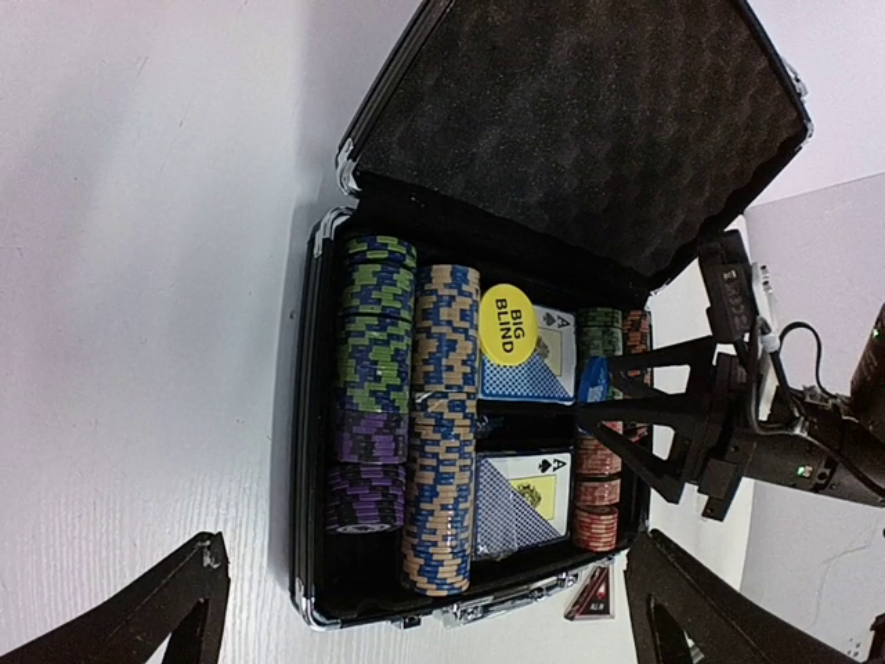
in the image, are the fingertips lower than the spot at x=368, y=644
no
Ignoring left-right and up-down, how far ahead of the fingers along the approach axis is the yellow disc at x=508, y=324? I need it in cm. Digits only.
19.3
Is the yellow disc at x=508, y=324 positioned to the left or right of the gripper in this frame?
right
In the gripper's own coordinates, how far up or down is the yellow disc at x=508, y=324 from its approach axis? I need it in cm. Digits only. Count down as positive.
3.3
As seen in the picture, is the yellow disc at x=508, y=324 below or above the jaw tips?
above
